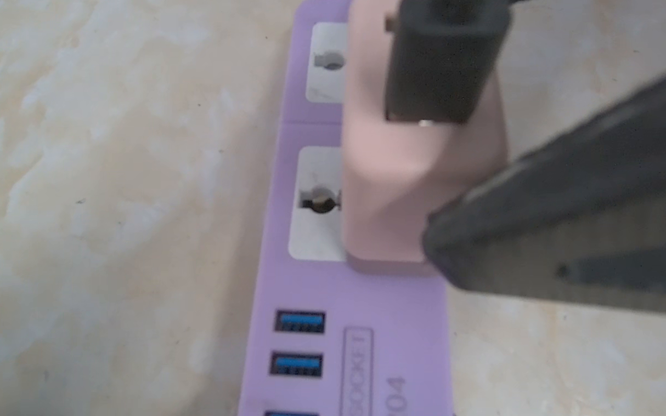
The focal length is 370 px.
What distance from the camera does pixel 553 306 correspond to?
4.63 inches

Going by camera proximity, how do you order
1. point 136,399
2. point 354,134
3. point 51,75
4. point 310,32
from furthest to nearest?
point 51,75 > point 310,32 > point 136,399 > point 354,134

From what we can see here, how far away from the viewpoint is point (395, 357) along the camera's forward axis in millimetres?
80

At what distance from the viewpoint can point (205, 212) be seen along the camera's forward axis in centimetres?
12.5

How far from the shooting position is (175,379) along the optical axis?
104mm

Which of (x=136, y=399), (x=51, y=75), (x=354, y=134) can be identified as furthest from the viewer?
(x=51, y=75)

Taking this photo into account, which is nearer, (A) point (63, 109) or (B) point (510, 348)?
(B) point (510, 348)

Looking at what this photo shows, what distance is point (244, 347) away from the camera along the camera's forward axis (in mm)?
108

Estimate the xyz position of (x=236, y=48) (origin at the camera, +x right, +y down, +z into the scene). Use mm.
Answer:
(-41, -63, 154)

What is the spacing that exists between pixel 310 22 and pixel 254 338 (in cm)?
9.7

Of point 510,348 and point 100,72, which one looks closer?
point 510,348

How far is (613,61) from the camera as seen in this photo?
161 millimetres

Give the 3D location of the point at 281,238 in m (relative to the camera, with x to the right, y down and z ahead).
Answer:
(-0.013, 0.007, 0.092)

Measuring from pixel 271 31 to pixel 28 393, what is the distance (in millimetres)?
146

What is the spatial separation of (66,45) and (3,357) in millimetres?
116

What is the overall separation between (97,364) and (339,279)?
77 millimetres

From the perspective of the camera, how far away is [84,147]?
0.436ft

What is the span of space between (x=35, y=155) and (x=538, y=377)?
0.595 ft

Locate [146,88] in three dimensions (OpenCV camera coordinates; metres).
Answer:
(-0.074, -0.044, 0.144)

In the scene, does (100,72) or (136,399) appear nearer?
(136,399)

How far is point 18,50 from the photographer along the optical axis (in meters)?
0.150

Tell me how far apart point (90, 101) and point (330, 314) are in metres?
0.127

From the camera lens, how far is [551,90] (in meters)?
0.153
